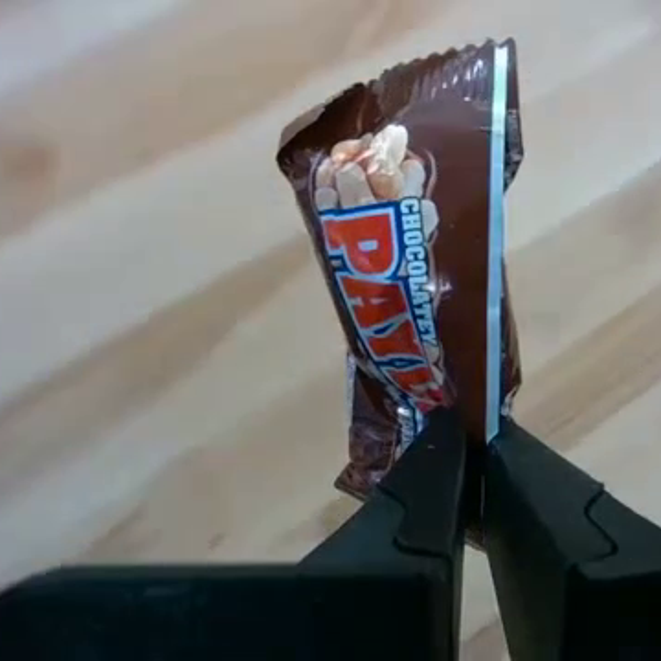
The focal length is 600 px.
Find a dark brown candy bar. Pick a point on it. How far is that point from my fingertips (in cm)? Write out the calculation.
Where the fingertips would meet: pixel (473, 440), depth ≈ 11.0 cm
Dark brown candy bar: pixel (403, 155), depth ≈ 8.9 cm
Forward = object depth - fingertip depth = 8.9 - 11.0 = -2.1 cm
Right of the fingertips ≈ -1.2 cm
Down from the fingertips ≈ -4.6 cm
Distance = √(forward² + right² + down²) = √((-2.1)² + (-1.2)² + (-4.6)²) = 5.2 cm
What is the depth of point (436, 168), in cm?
8.9
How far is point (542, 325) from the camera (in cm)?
23.6
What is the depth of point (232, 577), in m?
0.035
